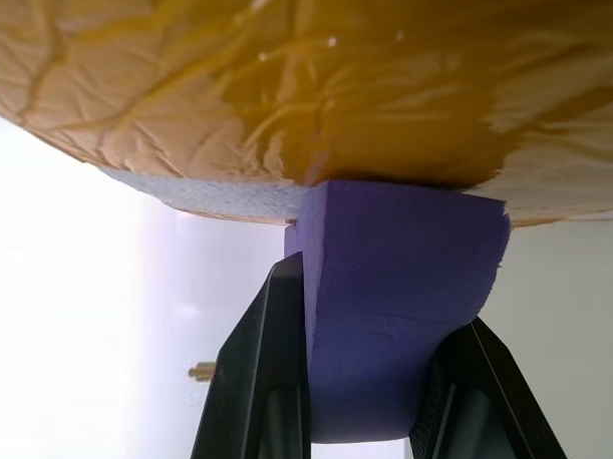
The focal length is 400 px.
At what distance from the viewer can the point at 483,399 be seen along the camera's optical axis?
0.060 m

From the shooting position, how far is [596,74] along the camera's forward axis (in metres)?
0.036

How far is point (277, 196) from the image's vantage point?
74mm

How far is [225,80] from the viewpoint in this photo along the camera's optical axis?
1.70 inches

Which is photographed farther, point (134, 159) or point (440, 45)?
point (134, 159)

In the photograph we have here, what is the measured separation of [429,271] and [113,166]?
0.056 metres

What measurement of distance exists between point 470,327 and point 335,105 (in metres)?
0.047

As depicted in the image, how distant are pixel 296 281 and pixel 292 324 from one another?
0.011m

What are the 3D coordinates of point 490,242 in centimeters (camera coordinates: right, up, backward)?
(2.7, -0.2, -5.7)

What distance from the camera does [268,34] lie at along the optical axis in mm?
36

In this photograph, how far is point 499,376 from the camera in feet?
0.201

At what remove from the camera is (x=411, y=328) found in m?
0.060

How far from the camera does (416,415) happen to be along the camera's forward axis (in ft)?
0.233

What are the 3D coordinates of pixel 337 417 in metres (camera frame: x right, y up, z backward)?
(0.005, -0.032, -0.067)

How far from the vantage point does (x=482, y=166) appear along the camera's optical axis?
0.174 ft

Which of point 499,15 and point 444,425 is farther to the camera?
point 444,425

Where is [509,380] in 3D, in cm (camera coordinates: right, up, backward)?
(3.2, -2.4, -6.1)

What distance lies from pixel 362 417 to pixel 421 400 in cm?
1.1

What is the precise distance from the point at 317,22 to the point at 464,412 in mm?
60

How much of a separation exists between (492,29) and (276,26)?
1.8 cm

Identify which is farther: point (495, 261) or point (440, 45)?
point (495, 261)
